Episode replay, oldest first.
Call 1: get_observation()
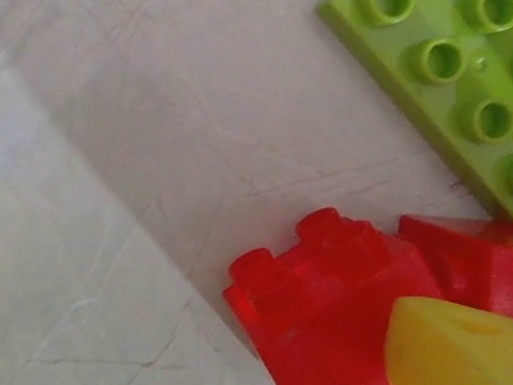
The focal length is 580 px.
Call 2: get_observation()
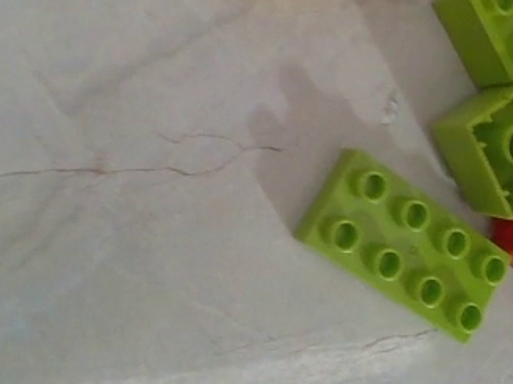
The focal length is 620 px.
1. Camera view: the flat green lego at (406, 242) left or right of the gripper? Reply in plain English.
For the flat green lego at (406, 242), it's right.
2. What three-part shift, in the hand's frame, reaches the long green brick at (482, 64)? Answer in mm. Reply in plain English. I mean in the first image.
About 62mm to the right, 29mm up and 43mm forward.
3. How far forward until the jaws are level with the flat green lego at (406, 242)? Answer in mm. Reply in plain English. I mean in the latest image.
About 78mm.
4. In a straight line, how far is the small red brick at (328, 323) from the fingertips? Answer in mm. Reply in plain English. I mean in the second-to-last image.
24mm away.
